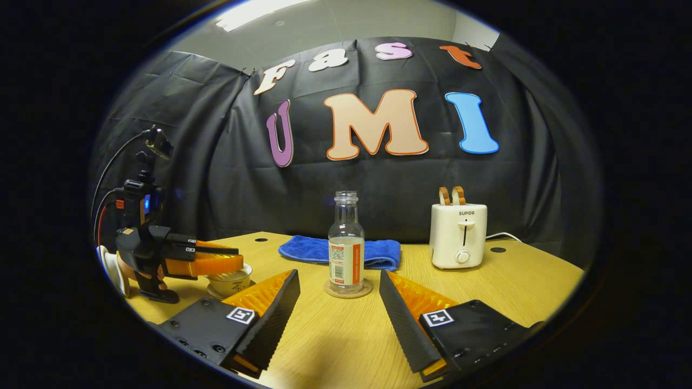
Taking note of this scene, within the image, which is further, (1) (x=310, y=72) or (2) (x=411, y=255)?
(1) (x=310, y=72)

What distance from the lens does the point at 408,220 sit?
1.818 feet

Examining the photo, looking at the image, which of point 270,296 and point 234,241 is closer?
point 270,296

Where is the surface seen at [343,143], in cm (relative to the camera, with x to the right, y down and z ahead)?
(-1.2, -22.8, 59.6)

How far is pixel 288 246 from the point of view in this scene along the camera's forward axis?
19.00 inches

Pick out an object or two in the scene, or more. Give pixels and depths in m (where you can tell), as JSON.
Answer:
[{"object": "wooden table", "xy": [346, 340]}, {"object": "white toaster", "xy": [458, 235], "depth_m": 0.299}, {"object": "teacup", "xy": [228, 281], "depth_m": 0.181}, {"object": "water bottle", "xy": [346, 243]}, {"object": "blue towel", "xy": [373, 254], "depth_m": 0.393}]

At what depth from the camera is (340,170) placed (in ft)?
2.013

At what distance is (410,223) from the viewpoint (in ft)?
1.818

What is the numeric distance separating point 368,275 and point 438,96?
0.713 meters

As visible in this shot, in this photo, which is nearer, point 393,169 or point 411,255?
point 411,255

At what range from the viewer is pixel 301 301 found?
0.236m

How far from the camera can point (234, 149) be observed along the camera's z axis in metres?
0.784

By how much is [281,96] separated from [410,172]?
0.785m

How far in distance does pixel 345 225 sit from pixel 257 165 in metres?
0.694

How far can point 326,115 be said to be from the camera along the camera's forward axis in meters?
0.623

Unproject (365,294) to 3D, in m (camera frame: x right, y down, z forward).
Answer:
(0.032, 0.190, 0.260)

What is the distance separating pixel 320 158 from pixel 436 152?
420mm

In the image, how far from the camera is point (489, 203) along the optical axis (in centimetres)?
44.4
